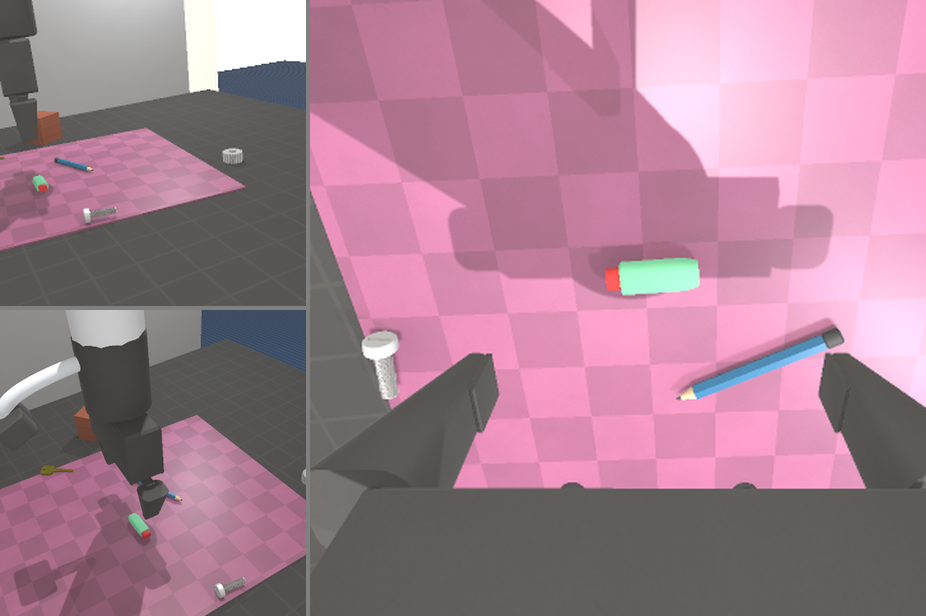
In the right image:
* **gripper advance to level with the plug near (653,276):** 6.8 cm
